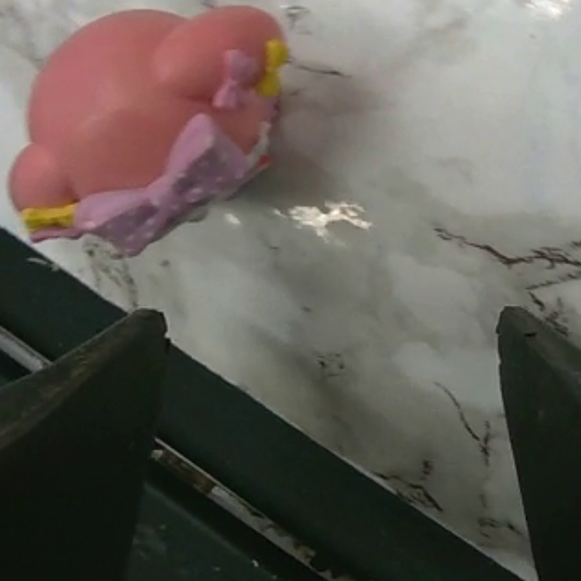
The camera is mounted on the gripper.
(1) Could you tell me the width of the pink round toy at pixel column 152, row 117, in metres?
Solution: ~0.042 metres.
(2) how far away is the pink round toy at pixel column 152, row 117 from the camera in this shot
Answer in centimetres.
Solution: ~11.9 centimetres.
